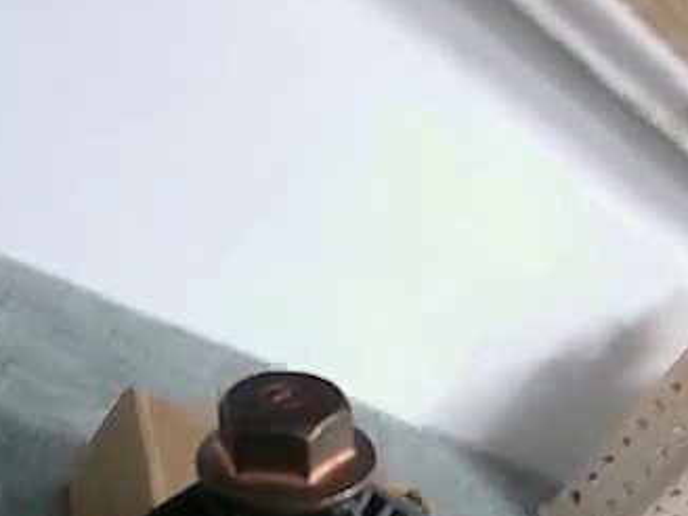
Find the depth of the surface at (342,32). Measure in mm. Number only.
507
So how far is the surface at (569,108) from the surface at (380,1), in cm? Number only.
14.5
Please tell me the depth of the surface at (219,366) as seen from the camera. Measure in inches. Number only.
21.8
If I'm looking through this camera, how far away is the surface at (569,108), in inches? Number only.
22.9
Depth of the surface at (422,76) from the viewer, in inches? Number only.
21.1
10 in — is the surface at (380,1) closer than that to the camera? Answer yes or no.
No.
